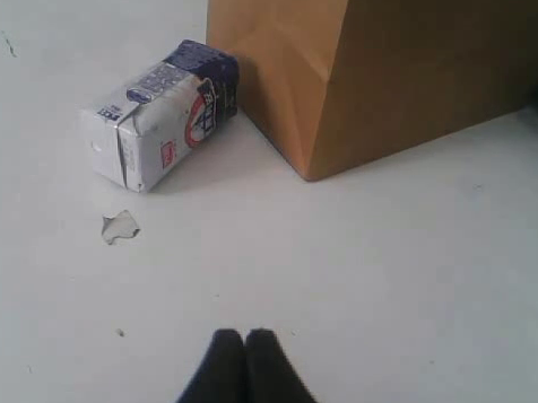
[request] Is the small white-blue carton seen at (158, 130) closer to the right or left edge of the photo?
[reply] left
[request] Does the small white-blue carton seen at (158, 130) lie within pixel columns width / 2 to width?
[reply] no
